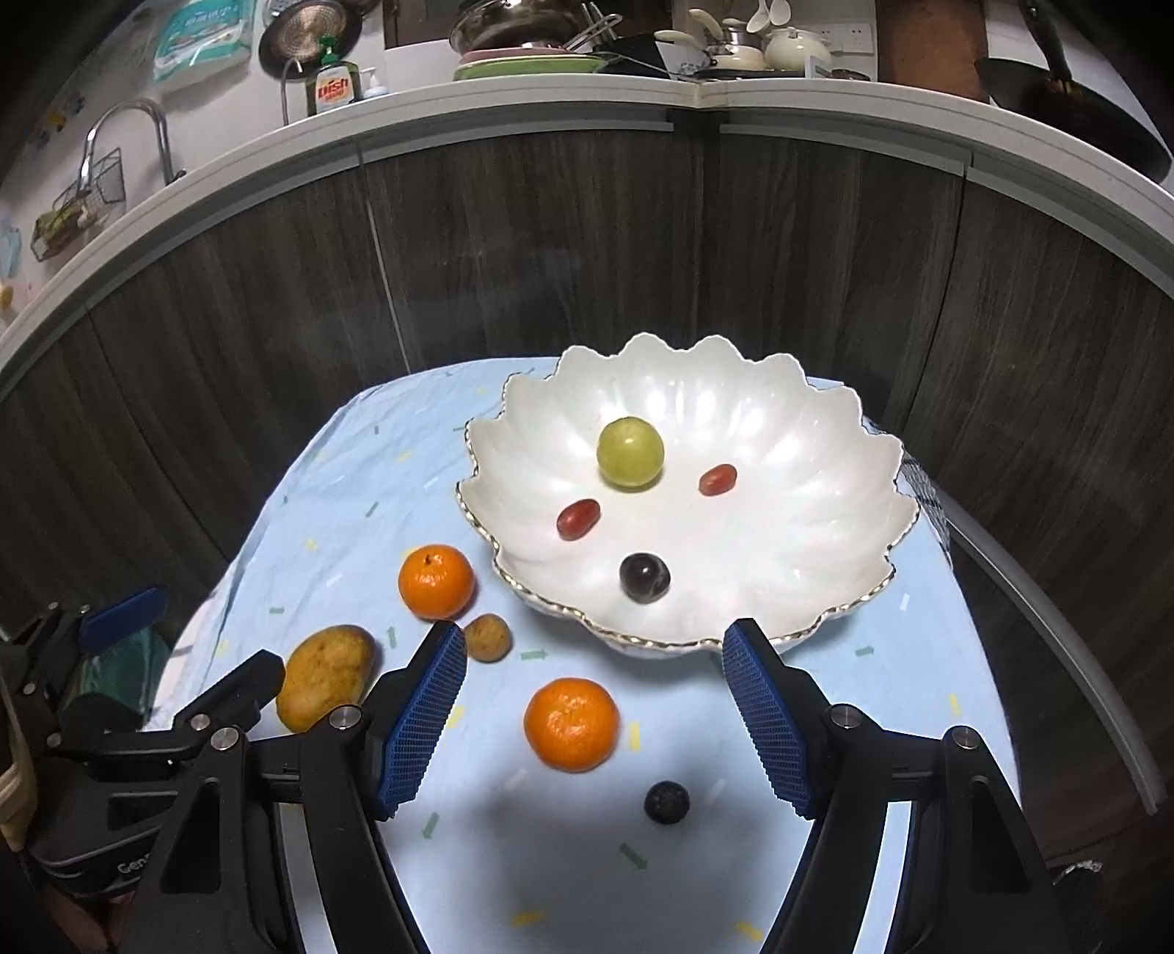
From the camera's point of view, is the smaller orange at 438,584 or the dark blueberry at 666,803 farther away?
the smaller orange

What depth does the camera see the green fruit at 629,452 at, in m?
0.299 m

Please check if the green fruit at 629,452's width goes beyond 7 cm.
no

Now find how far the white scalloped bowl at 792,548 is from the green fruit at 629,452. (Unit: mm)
125 mm

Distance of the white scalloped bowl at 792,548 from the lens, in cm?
27.2 cm

